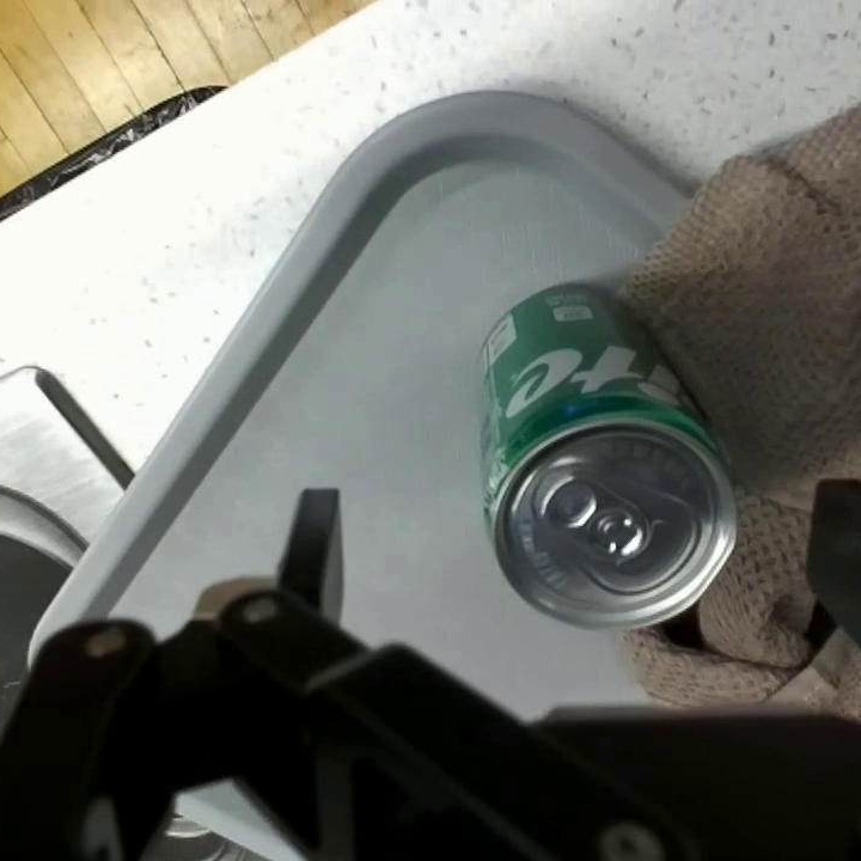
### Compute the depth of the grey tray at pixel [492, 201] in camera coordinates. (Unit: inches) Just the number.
10.5

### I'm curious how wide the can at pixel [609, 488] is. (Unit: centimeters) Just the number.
5.0

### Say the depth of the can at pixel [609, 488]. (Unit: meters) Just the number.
0.190

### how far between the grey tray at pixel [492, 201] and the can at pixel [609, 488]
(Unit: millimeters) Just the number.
114

